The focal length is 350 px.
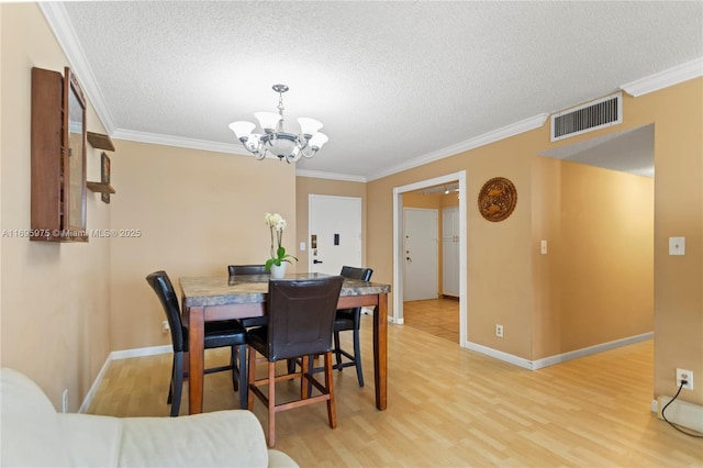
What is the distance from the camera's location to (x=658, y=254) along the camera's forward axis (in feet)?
7.85

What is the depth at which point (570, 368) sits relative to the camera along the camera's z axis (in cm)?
323

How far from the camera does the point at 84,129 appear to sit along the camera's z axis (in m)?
1.97

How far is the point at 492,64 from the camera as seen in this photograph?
87.6 inches

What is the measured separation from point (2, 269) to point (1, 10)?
0.92 metres

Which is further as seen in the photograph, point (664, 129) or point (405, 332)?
point (405, 332)

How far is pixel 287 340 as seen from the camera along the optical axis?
6.61ft

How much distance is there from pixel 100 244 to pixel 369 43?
2784 millimetres

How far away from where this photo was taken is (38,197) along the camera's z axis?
4.78ft

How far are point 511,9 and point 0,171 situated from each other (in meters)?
2.23

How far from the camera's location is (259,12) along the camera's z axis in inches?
68.0

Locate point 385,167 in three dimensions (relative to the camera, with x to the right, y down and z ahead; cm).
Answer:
(50, -99, 520)

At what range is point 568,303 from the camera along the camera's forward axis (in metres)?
3.51

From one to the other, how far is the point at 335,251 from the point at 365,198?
104 cm

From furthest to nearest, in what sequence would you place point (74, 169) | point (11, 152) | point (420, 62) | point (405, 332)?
point (405, 332) > point (420, 62) > point (74, 169) > point (11, 152)

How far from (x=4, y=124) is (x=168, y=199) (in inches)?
103

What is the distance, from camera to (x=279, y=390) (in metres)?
2.80

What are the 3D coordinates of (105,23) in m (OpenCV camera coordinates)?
(-1.29, -1.10, 1.83)

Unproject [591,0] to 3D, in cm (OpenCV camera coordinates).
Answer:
(113, -110, 165)

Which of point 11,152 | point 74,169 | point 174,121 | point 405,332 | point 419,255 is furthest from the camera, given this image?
point 419,255

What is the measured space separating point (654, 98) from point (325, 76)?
2290 mm

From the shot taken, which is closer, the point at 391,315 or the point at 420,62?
the point at 420,62

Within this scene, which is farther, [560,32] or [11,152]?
[560,32]
